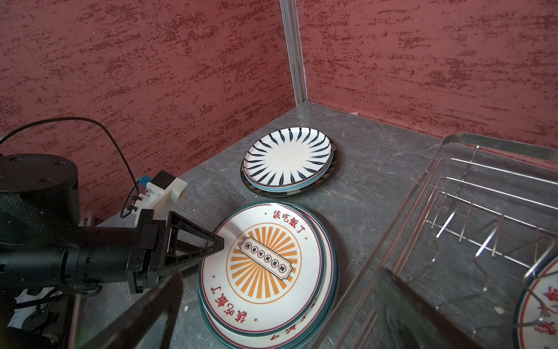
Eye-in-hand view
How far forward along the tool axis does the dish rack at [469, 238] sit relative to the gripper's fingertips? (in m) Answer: Around 0.136 metres
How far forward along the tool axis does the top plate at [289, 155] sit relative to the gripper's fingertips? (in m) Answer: Around 0.358 metres
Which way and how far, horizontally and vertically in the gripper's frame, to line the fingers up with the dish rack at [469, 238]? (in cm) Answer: Right: 26.9 centimetres, down: 11.2 centimetres
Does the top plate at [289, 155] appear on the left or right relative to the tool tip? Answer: Right
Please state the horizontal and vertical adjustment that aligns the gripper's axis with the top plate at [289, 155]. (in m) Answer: Right: 0.037 metres, down: 0.090 metres
